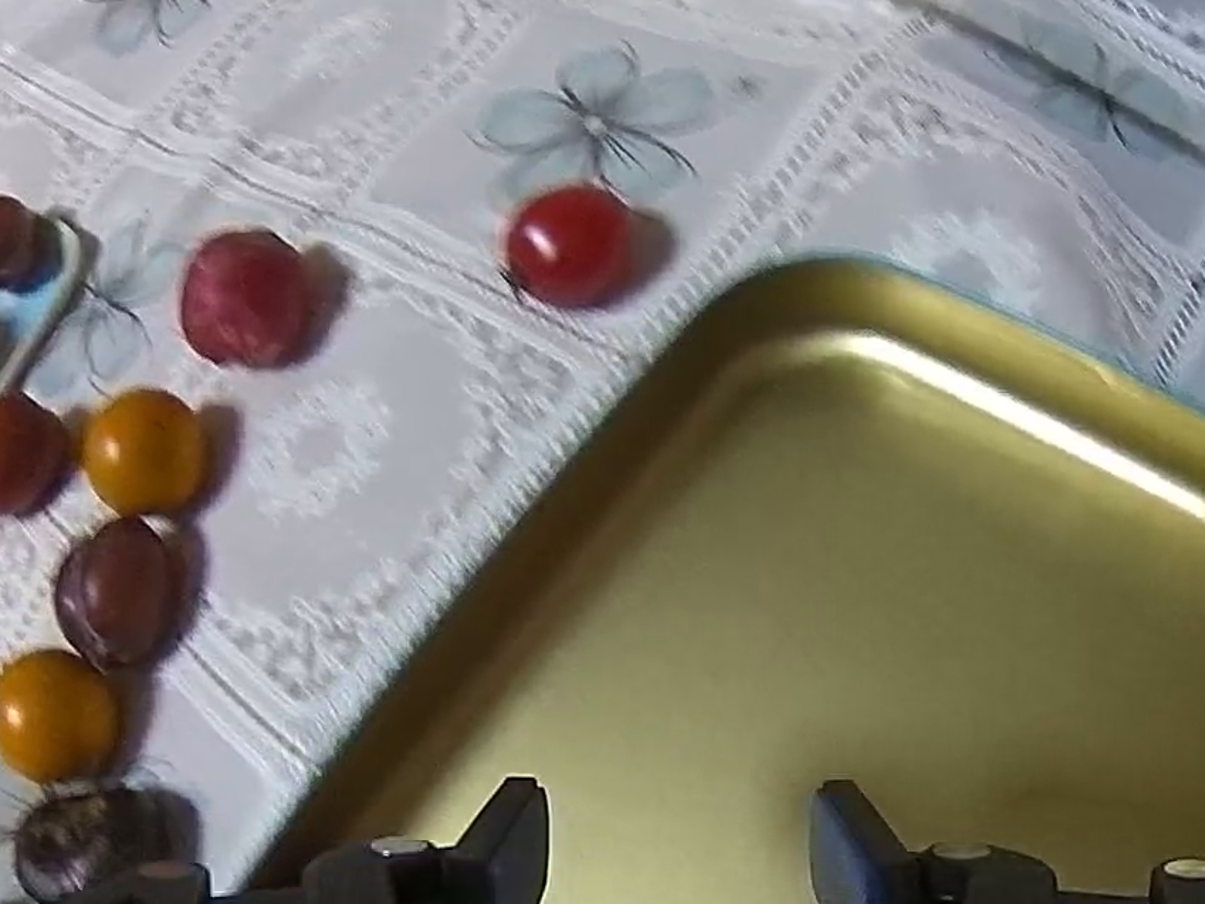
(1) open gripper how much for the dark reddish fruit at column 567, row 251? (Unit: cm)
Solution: 3.5 cm
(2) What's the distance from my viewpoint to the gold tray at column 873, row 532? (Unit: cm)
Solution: 25.3 cm
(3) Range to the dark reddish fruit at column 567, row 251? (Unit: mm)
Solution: 274 mm
